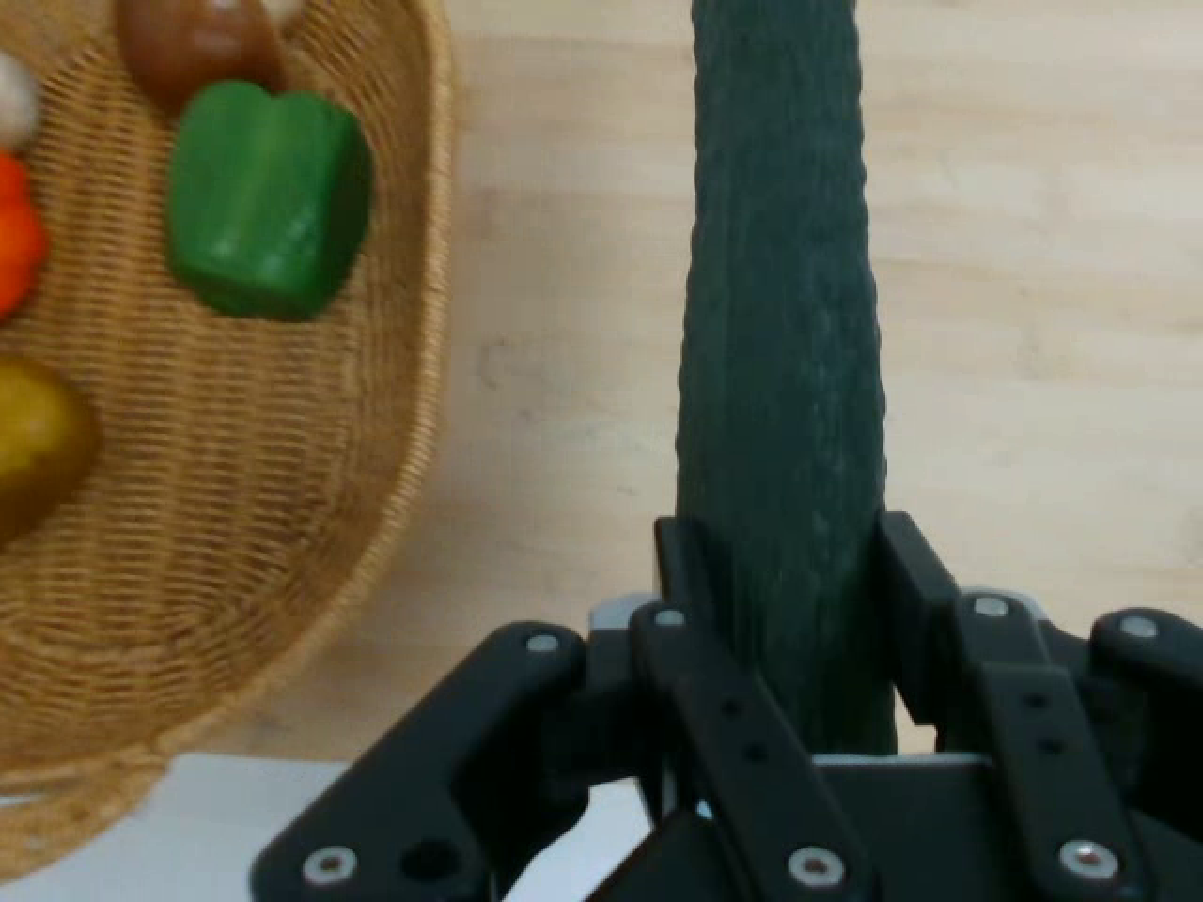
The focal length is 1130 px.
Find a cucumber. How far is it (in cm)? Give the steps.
Pixel: (782, 399)
Edges: (680, 380), (877, 373)
Apparent span = sqrt((877 - 680)^2 + (380 - 373)^2) = 197 px
Real span ≈ 3.4 cm
Distance = focal length * real span / apparent span = 1130 * 3.4 / 197 = 19.5 cm
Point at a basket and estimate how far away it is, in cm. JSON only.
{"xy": [239, 515], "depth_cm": 44.0}
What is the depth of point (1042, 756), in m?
0.108
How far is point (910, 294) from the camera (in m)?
0.459
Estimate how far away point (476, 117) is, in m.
0.485
